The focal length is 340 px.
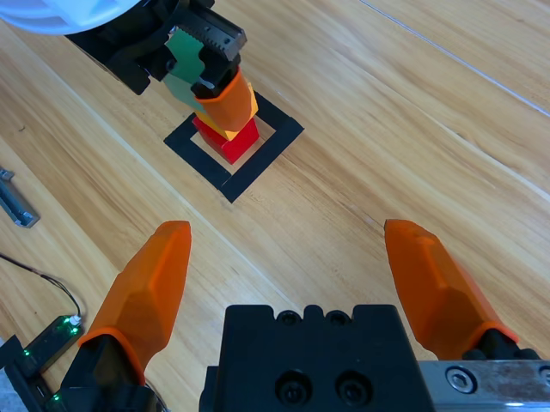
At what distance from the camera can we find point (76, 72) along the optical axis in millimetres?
381

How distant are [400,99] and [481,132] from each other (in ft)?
0.264

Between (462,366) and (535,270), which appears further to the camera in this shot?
(535,270)

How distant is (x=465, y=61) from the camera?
330 millimetres

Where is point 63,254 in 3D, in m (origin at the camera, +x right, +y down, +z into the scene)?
(-0.208, 0.041, 0.327)

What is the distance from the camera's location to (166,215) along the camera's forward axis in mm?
326

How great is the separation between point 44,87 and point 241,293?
12.95 inches

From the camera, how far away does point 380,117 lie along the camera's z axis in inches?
12.83

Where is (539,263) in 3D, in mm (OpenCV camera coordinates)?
(221, 42, 278)

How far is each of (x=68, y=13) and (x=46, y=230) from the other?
0.931 feet

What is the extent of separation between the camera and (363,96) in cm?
33.3

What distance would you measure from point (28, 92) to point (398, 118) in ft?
1.339

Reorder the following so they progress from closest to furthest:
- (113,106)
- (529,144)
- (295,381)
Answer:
(295,381) → (529,144) → (113,106)

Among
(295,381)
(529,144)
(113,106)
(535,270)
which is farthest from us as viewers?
(113,106)

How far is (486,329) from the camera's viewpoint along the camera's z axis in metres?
0.088

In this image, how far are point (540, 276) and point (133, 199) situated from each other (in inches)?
14.60

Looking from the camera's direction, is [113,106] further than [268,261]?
Yes

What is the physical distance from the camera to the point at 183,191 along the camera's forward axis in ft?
1.081

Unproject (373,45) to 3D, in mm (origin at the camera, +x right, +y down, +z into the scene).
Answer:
(102, -174, 346)

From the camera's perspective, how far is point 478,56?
33.0 cm

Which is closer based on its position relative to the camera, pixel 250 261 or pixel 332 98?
pixel 250 261

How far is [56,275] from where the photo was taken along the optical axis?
0.323 metres

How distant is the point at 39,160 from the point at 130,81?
0.259 meters
